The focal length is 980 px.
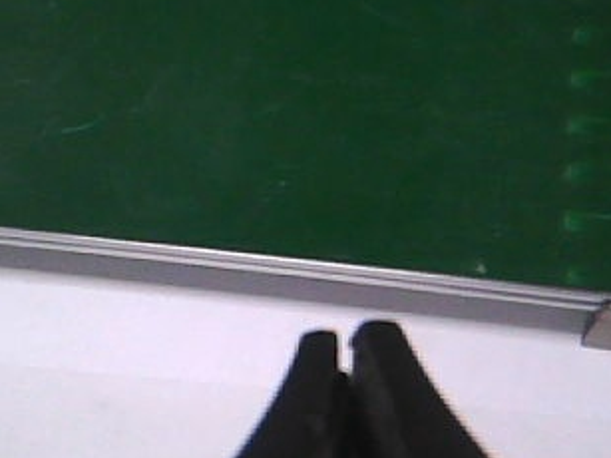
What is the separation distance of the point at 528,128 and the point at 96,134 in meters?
0.134

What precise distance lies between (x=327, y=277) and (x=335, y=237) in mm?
12

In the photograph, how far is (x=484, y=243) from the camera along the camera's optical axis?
11.14 inches

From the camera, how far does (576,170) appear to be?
28.5 cm

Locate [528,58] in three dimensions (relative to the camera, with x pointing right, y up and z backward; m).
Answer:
(0.069, 0.052, -0.296)

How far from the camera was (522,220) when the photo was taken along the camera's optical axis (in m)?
0.283

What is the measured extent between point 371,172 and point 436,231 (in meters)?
0.027

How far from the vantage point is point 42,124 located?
312 millimetres

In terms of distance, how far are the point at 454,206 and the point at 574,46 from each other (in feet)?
0.207

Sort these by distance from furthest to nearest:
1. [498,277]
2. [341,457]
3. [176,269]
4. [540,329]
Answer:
[176,269]
[540,329]
[498,277]
[341,457]

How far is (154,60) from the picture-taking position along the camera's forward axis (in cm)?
31.3

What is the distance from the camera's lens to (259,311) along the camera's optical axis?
36.0cm

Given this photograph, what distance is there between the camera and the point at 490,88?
0.968ft

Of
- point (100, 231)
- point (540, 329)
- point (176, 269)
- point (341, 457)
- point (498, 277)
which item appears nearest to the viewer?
point (341, 457)

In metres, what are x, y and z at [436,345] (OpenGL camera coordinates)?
(0.046, -0.040, -0.345)

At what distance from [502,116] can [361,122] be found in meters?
0.043

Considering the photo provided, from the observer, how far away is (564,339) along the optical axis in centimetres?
34.0

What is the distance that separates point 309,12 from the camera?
1.018 ft

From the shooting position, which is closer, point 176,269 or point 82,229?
point 82,229

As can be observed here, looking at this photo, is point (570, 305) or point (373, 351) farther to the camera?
point (570, 305)

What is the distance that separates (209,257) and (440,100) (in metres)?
0.085

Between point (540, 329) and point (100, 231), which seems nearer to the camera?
point (100, 231)

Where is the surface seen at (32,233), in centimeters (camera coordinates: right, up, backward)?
(-8.3, -0.1, -30.4)
